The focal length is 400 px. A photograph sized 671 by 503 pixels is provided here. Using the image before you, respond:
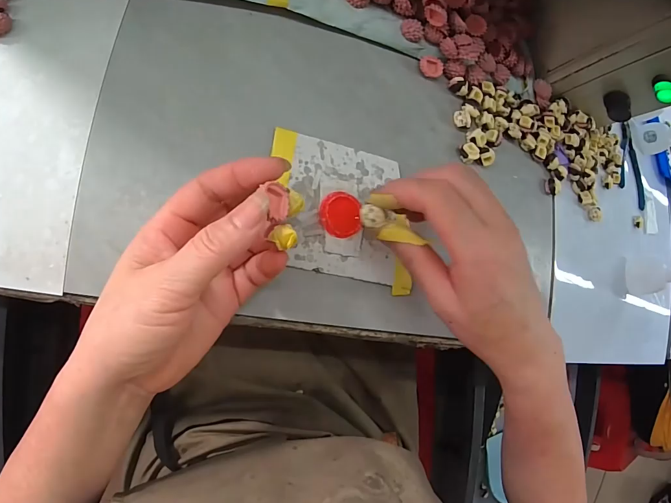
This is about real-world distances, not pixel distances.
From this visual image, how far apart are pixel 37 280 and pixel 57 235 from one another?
3.1 cm

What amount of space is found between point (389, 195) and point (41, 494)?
0.907ft

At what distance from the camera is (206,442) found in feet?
1.07

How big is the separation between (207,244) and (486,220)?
142mm

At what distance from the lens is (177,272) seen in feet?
0.55

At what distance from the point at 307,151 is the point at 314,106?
0.123 feet

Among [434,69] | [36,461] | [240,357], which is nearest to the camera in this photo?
[36,461]

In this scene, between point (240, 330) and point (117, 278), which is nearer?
point (117, 278)

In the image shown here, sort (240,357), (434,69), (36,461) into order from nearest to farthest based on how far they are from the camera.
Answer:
1. (36,461)
2. (434,69)
3. (240,357)

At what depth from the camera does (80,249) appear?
0.21 meters

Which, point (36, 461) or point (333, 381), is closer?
point (36, 461)

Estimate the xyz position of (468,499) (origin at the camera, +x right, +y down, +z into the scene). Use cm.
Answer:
(24.5, 38.7, 53.9)

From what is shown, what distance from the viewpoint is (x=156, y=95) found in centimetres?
23.1

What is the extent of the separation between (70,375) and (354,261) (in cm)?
18.8

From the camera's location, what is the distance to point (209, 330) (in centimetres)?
21.1

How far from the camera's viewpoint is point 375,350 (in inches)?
16.89

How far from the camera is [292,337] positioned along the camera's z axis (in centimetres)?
38.8

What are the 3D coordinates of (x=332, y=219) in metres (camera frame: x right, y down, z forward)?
(-0.001, -0.021, 0.260)

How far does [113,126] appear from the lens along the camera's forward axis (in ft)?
0.72

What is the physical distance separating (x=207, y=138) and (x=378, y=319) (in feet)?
0.55

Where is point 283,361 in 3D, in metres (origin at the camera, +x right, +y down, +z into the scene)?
(-0.050, 0.108, 0.379)

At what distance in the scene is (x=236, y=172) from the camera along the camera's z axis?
0.19 m
